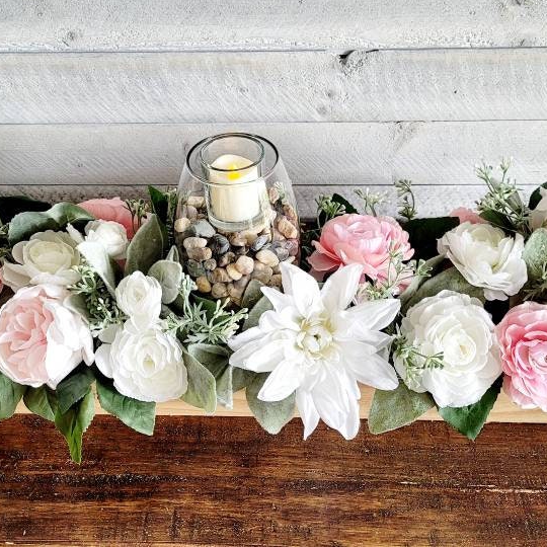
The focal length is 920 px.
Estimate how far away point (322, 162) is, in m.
1.07
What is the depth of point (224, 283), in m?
0.89
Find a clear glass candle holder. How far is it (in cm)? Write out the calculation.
Position in the image: (235, 216)
Edges: (235, 132), (237, 306)
Size in the image = √((237 - 235)² + (306 - 132)²) = 174 px
Physical size ≈ 16.8 cm
Depth = focal length × physical size / size in the image = 920 × 16.8 / 174 = 88.8 cm
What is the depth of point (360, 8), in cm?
92.7
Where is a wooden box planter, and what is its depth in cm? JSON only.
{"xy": [242, 411], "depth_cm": 97.5}
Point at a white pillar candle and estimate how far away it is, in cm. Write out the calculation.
Position in the image: (235, 189)
Edges: (229, 155), (241, 221)
Size in the image = √((241 - 229)² + (221 - 155)²) = 67 px
Physical size ≈ 6.3 cm
Depth = focal length × physical size / size in the image = 920 × 6.3 / 67 = 86.5 cm
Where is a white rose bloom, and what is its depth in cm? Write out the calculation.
Position in the image: (456, 346)
Edges: (442, 292), (464, 404)
Size in the image = √((464 - 442)² + (404 - 292)²) = 114 px
Physical size ≈ 10.7 cm
Depth = focal length × physical size / size in the image = 920 × 10.7 / 114 = 86.4 cm
